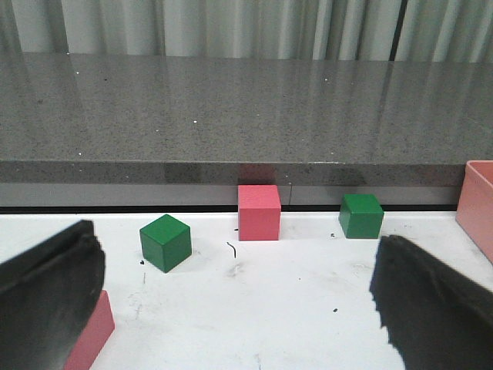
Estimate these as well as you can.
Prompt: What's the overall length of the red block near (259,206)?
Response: 8.1 cm.

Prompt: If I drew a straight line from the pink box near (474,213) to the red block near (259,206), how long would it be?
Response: 31.5 cm.

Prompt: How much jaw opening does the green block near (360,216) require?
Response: 6.7 cm.

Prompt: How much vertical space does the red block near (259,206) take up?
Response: 6.0 cm.

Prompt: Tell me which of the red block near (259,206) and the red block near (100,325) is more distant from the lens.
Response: The red block near (259,206).

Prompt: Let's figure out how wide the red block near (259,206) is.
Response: 5.8 cm.

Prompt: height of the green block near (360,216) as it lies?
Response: 4.9 cm.

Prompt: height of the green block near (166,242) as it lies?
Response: 4.9 cm.

